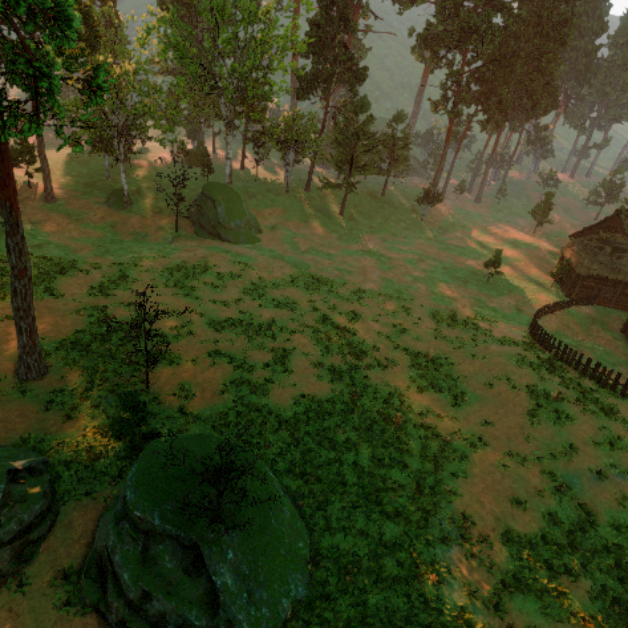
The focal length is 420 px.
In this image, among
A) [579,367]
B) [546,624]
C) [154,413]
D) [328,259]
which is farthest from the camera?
[328,259]

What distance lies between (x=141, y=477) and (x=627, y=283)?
4816 centimetres

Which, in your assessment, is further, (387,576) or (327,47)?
(327,47)

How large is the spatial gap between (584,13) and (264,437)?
9029cm

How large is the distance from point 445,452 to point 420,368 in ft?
24.3

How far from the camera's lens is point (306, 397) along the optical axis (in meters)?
24.0

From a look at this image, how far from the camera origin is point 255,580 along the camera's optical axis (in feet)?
45.9

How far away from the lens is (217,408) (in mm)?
21807

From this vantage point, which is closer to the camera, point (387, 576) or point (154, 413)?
point (387, 576)

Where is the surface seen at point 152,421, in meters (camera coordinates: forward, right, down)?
(20.11, -7.90, 5.20)

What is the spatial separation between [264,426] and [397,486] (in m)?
6.85

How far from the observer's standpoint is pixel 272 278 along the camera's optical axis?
123 ft

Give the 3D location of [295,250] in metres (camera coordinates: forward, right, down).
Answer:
(45.81, -2.15, -6.90)

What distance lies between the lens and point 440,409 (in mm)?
25405

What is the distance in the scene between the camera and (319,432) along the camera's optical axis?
71.0 ft

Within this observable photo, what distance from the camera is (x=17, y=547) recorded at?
541 inches

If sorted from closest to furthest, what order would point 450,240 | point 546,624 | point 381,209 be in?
point 546,624 < point 450,240 < point 381,209

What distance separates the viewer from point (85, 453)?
17.9 m

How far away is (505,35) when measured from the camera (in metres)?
58.1

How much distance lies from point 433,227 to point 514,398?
38.2 meters

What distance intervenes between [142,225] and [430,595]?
4087cm

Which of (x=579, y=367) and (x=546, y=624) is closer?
(x=546, y=624)

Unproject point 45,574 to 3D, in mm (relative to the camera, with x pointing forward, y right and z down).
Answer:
(13616, -8974, 8672)
